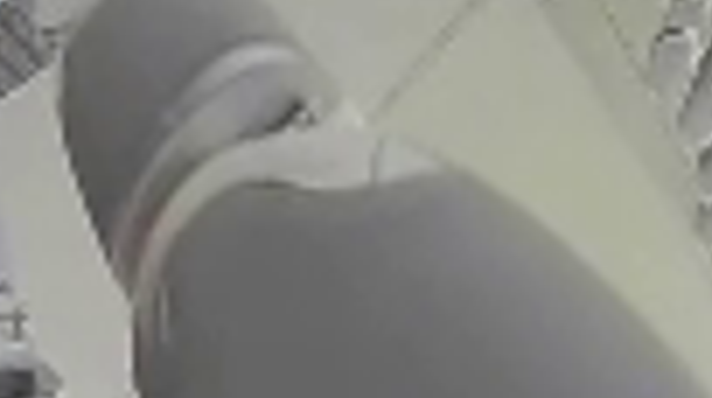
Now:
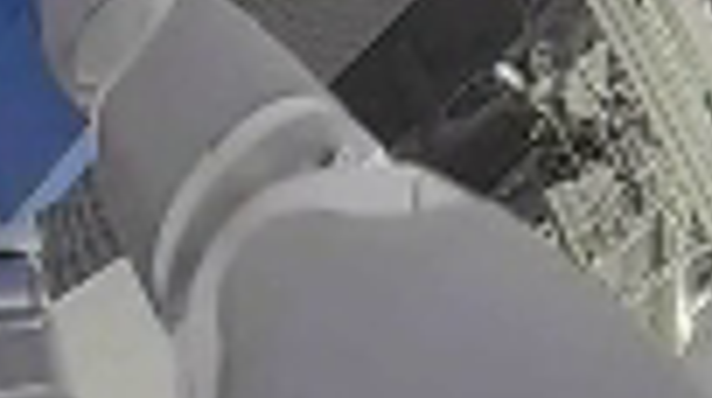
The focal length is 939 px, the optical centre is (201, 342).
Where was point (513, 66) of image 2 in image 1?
out of view
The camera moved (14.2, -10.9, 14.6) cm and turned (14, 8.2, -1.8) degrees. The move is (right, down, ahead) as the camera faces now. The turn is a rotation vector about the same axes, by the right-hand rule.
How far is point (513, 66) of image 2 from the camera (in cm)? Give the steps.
Match in image 1: out of view, so can't triangulate
Depth by eye ≈ 162.6 cm
